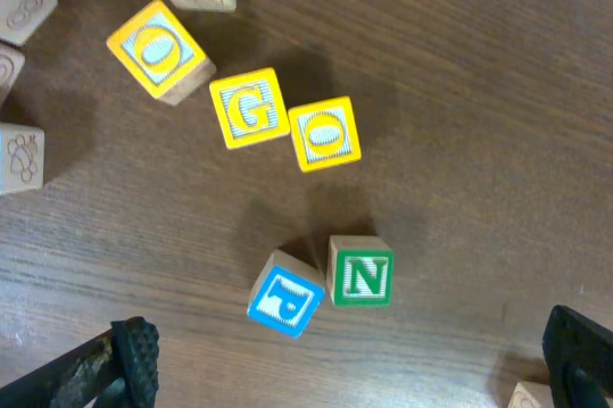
Operator: Width of the yellow cube at pixel (324, 135) greater than 1 cm?
Robot: yes
Operator: What distance is there between the plain cube at pixel (9, 18) and the yellow cube at pixel (324, 135) in cm? A rough figure will do.
Robot: 15
Operator: Give the depth of the yellow cube at pixel (324, 135) relative to the camera. Use cm. A rough figure will do.
Robot: 18
